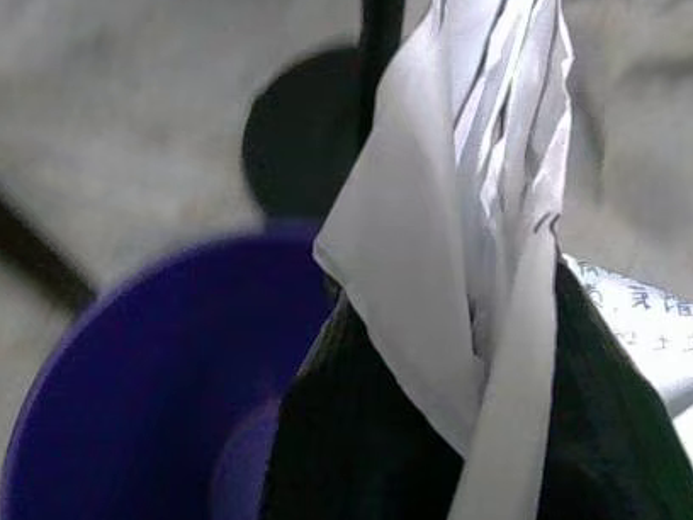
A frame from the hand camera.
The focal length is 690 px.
Check whether the distance from the camera to the spot at pixel (484, 124) exceeds 14 centimeters.
A: No B: Yes
=> A
Identify the one closer to the camera: the spot at pixel (265, 63) or the spot at pixel (520, 55).
A: the spot at pixel (265, 63) B: the spot at pixel (520, 55)
=> B
What's the distance from my viewpoint to the spot at pixel (104, 124)?
A: 17.1 centimeters B: 47.5 centimeters C: 28.5 centimeters D: 79.2 centimeters
=> D
Find the depth of the spot at pixel (332, 87).
A: 36.7 centimeters B: 78.5 centimeters C: 168.0 centimeters
=> B
Measure the straight-line distance from the spot at pixel (671, 213) to the spot at pixel (121, 65).
A: 65.8 centimeters B: 140.3 centimeters C: 637.8 centimeters D: 299.1 centimeters
=> A
distance camera the spot at pixel (671, 213)
A: 16.7 centimeters B: 35.6 centimeters C: 75.6 centimeters
=> C
What's the depth of the spot at pixel (121, 65) in this frame?
A: 46.0 centimeters B: 81.5 centimeters
=> B
How much is the distance from the spot at pixel (520, 55) to the spot at pixel (332, 87)?
A: 120.7 centimeters B: 71.9 centimeters
=> B
